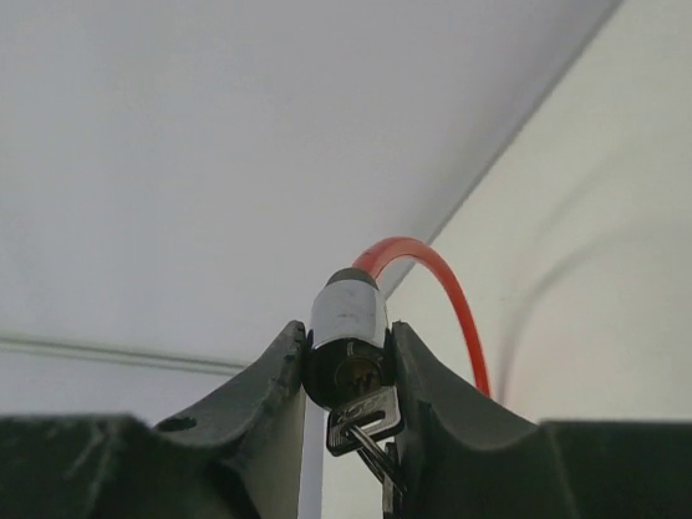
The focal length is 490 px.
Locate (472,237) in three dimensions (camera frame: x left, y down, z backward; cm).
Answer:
(-14.2, -2.5, -54.1)

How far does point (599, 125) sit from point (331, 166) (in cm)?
27.9

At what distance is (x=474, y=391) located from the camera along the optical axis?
91 mm

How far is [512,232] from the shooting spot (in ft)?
1.52

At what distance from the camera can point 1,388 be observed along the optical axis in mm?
895

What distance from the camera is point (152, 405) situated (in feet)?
3.15

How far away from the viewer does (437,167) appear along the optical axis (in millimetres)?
551

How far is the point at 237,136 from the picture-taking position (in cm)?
52.1

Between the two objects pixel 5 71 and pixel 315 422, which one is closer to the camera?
pixel 5 71

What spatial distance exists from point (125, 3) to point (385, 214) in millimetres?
353

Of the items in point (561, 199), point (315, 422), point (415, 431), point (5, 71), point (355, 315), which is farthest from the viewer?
point (315, 422)

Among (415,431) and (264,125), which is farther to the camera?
(264,125)

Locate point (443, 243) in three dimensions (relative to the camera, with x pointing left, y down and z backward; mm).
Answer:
(-123, -20, -607)

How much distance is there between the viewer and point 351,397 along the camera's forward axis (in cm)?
12.5

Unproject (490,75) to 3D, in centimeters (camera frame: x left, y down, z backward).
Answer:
(-13.5, -17.1, -45.3)

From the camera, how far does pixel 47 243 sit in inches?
27.05

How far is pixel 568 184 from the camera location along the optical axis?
397mm

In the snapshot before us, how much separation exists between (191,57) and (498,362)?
39.6 cm

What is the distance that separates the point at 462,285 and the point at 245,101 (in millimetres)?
299

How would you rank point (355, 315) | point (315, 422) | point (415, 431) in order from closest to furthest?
1. point (415, 431)
2. point (355, 315)
3. point (315, 422)

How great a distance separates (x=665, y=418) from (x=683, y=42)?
24.0 centimetres

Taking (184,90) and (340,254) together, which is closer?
(184,90)

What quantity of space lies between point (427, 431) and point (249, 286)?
727 mm
